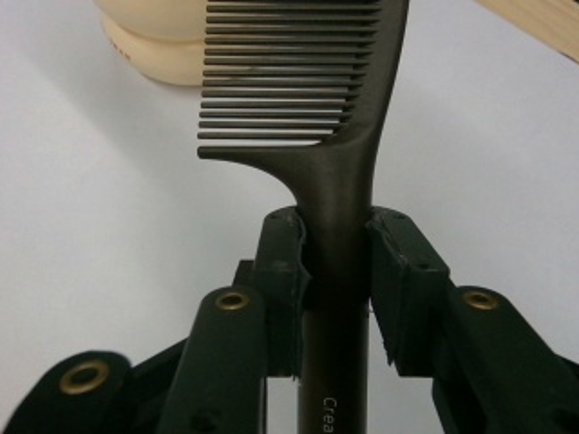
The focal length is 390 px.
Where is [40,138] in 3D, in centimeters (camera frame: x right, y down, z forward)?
(-13.5, -4.3, 21.6)

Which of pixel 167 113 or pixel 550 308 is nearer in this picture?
pixel 550 308

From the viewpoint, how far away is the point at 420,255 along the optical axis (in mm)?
76

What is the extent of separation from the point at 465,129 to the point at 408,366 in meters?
0.189

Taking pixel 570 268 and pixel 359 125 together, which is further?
pixel 570 268

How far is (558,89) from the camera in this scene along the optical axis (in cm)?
24.1

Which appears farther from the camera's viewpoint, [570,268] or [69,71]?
[69,71]

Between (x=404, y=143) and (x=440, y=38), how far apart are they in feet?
0.296

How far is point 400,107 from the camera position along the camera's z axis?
23.2 centimetres

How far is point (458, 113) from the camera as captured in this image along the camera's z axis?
0.232 meters

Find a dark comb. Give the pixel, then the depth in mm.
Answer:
[317, 89], 87 mm

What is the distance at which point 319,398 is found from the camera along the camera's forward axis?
89mm

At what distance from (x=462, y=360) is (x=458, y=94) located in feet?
0.709

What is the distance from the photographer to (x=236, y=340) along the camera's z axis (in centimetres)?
6.0

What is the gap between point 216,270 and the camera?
18.9cm

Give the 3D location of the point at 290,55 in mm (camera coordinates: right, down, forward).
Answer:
(0, -36, 87)

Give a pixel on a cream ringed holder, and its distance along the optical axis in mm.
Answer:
(154,35), 192 mm

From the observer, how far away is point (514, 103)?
0.773ft

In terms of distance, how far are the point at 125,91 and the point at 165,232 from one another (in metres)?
0.094
